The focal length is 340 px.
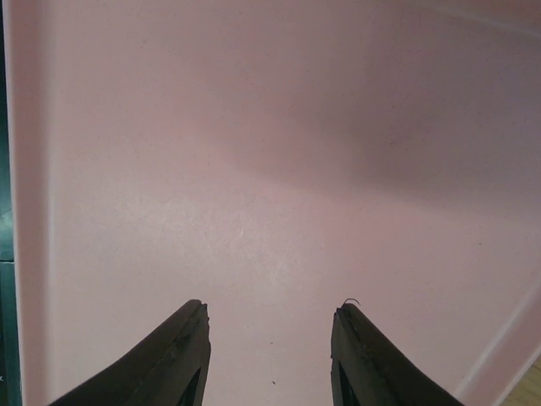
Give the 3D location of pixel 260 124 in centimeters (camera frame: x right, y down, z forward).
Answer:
(-0.4, -2.9, 12.6)

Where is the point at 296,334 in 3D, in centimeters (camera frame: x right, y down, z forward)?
(1.2, 6.2, 16.0)

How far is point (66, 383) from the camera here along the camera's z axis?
0.20m

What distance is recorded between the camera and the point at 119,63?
12.4 cm

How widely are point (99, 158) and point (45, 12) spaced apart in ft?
0.18

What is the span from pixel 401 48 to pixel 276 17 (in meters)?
0.04

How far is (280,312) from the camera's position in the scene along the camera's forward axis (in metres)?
0.16

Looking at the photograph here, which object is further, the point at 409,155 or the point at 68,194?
the point at 68,194

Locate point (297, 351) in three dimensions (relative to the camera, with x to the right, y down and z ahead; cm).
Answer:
(1.3, 7.2, 16.4)

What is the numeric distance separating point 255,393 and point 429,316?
98 millimetres

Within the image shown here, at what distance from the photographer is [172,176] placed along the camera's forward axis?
13.8 centimetres

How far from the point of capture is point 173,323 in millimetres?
73

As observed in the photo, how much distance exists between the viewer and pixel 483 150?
11.8 cm

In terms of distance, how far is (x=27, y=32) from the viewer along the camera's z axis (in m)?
0.12

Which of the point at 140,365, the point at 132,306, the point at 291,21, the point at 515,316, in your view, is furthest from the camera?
the point at 132,306

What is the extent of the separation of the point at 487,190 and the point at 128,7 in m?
0.14

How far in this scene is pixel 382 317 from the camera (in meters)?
0.15

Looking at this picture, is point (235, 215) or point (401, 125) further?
point (235, 215)

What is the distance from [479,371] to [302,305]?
85 mm

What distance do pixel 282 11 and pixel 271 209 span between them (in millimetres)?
71

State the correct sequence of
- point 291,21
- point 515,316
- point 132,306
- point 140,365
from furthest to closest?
point 132,306 → point 515,316 → point 291,21 → point 140,365

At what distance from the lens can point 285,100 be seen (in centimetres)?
12.1

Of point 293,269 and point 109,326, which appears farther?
point 109,326
